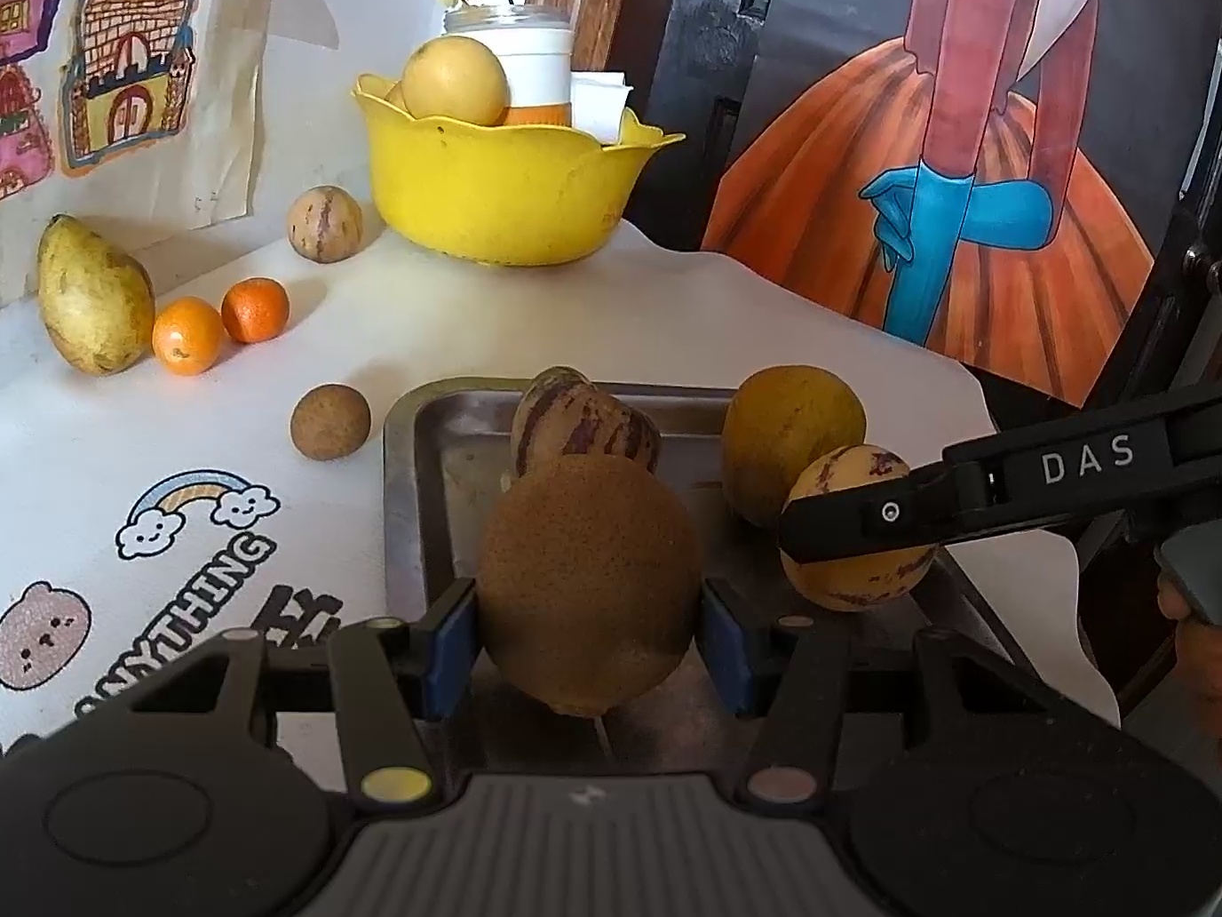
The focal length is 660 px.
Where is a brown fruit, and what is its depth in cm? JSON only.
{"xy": [588, 583], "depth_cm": 12.7}
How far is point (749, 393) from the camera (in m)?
0.242
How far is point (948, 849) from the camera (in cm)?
4.4
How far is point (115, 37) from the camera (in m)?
0.193
